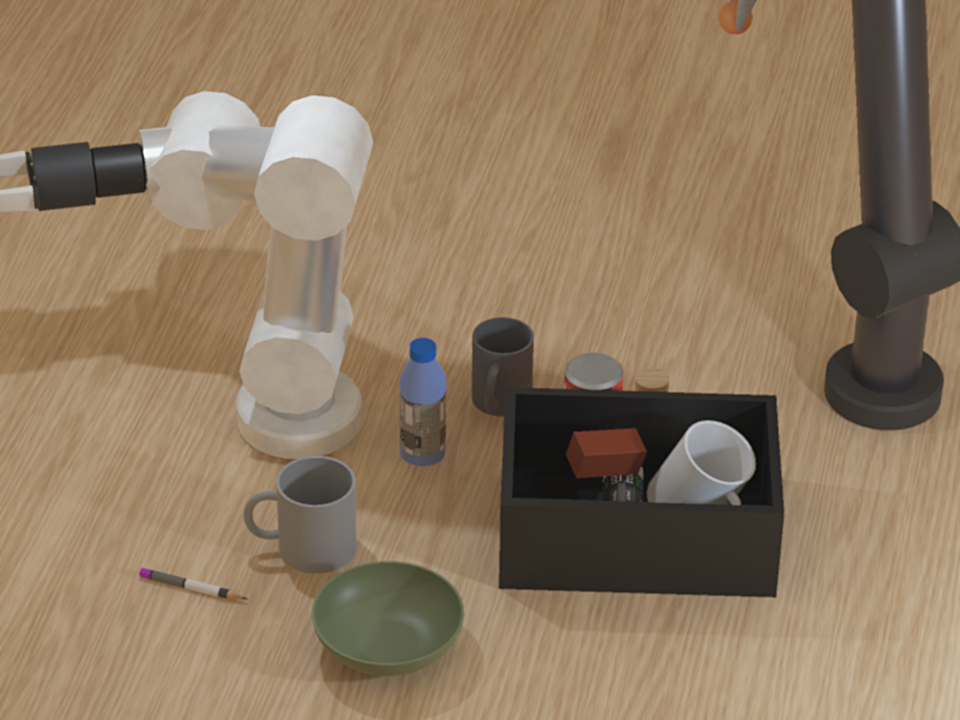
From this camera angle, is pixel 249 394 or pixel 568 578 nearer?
pixel 568 578

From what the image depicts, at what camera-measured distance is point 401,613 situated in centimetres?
330.0

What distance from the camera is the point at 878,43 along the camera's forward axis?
10.909ft

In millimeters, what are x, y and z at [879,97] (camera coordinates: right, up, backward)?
(434, 285, -3356)

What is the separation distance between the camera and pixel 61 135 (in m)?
4.015

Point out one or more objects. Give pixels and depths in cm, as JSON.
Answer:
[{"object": "block", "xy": [606, 453], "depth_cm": 335.5}, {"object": "mug", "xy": [311, 514], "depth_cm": 330.3}]

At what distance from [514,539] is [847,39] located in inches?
47.76

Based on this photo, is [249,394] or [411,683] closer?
[411,683]

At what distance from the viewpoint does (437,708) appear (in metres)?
3.195

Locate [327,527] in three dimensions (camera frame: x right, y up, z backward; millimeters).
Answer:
(-164, -180, -3317)

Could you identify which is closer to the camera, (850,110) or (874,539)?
(874,539)

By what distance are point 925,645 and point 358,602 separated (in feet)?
1.981

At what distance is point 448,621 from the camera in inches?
128.71

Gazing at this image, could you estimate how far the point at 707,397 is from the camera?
3412 mm

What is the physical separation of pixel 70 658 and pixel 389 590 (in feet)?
1.133

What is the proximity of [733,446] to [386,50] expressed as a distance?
1.037m

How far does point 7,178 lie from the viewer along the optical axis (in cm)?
393.7

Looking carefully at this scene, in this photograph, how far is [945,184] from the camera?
12.966ft
